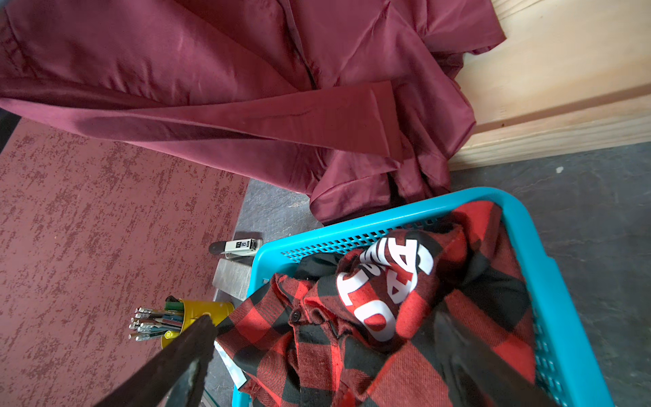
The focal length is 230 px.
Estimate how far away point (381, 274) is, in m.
0.213
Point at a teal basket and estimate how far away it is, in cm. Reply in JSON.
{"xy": [568, 375], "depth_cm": 13.8}
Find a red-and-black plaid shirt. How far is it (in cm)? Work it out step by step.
Location: (326, 342)
Edge pixels: (247, 375), (524, 284)
Apparent size = √((524 − 247)² + (375 − 284)²) = 292 px
Real size ≈ 29.9 cm
Depth = focal length × real size / apparent size = 230 × 29.9 / 292 = 23.6 cm
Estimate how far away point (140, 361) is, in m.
0.560
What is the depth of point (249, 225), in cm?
62.1
